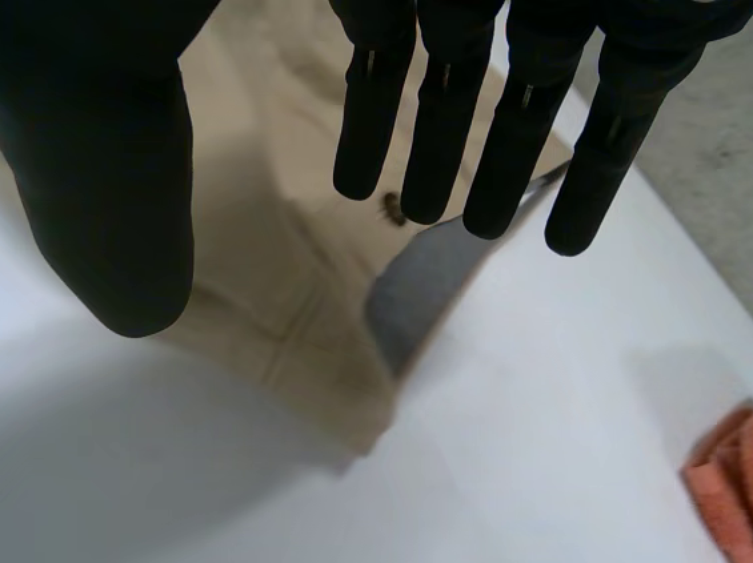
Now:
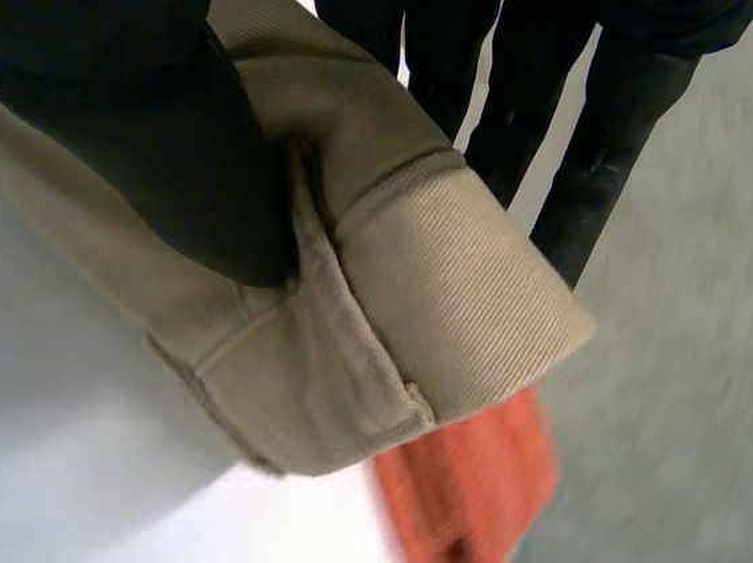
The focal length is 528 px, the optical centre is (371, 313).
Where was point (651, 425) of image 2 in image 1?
out of view
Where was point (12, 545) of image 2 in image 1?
out of view
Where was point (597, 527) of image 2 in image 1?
out of view
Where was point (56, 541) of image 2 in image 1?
out of view
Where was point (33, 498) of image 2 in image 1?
out of view
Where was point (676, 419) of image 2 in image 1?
out of view
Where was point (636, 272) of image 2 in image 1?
out of view
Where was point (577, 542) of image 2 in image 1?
out of view
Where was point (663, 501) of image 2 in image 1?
out of view
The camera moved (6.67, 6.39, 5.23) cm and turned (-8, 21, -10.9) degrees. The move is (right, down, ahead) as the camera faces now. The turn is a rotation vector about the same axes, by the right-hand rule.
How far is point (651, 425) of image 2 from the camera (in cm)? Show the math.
Same point in image 1: out of view, so can't triangulate
Estimated depth ≈ 62.1 cm
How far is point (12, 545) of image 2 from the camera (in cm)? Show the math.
Same point in image 1: out of view, so can't triangulate
Estimated depth ≈ 15.0 cm
